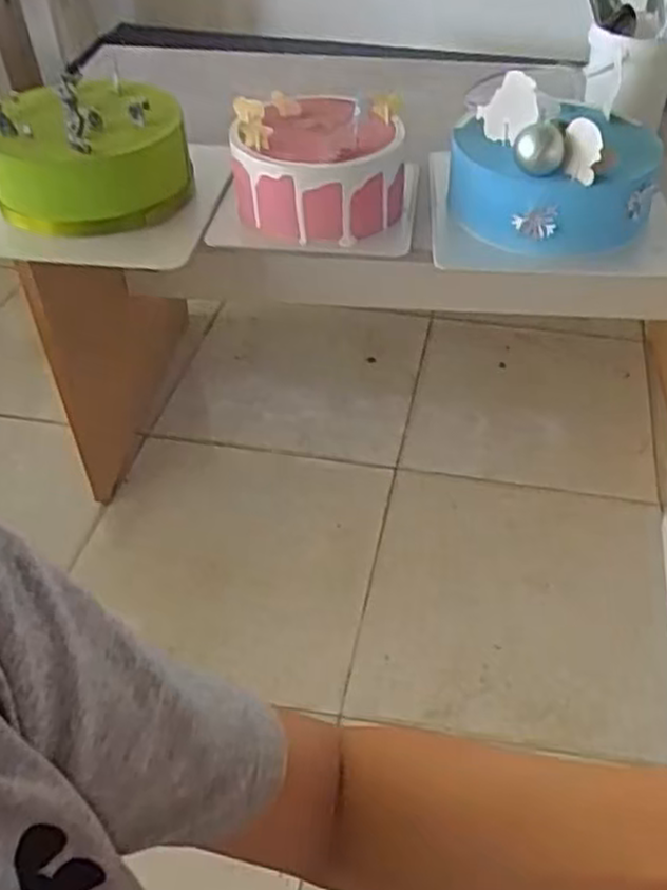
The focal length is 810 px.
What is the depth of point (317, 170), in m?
0.77
